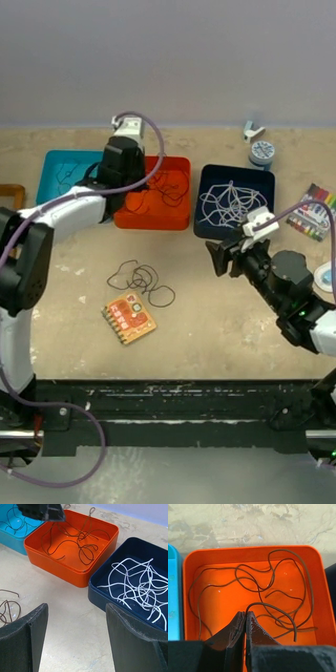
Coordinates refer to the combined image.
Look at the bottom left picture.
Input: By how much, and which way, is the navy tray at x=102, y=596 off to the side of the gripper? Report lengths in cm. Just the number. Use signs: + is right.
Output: +4.7
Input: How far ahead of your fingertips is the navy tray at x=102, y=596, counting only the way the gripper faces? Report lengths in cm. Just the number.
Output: 8.6
